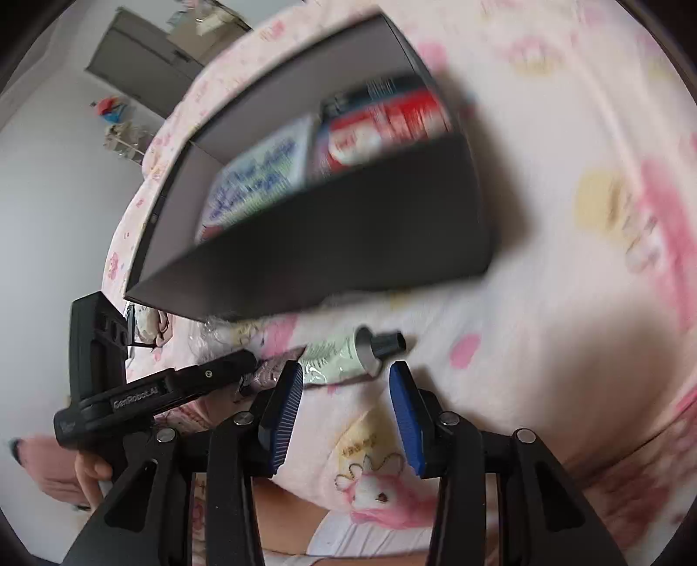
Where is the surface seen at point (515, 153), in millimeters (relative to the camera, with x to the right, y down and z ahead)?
(100, -85, 118)

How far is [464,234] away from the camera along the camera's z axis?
0.343ft

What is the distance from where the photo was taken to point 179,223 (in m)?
0.265

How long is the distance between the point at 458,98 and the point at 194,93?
976 mm

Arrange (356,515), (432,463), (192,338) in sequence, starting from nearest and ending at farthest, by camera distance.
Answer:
1. (432,463)
2. (356,515)
3. (192,338)

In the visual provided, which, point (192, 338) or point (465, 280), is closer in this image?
point (465, 280)

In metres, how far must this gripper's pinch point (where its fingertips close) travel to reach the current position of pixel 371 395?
0.019

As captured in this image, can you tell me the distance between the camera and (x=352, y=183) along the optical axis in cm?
8.1

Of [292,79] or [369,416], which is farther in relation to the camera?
[292,79]

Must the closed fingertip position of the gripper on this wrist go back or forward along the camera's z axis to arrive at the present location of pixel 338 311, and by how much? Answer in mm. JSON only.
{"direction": "forward", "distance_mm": 54}

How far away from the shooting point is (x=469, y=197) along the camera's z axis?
0.083 meters

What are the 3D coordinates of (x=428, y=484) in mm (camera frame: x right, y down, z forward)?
(35, 77, 88)

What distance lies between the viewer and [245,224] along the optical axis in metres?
0.101

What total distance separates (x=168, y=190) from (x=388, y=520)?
0.370 meters

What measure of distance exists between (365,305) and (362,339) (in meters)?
0.045

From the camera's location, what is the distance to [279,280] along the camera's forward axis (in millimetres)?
154

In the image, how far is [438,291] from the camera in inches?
5.83

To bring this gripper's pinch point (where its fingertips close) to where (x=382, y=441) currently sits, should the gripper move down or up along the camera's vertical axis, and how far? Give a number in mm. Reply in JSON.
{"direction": "down", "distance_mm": 30}

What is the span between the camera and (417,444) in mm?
66

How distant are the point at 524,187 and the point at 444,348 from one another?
9.5 centimetres

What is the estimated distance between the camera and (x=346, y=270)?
0.141m

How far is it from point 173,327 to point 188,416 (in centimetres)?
14.9

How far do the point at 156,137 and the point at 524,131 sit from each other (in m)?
1.356

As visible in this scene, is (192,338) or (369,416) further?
(192,338)

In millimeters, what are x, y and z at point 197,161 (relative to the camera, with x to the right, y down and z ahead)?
(-199, -183, 285)

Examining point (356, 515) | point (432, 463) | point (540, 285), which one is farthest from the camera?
point (356, 515)

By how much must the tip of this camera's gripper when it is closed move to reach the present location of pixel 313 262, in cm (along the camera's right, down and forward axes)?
(-1.7, -5.4, 0.3)
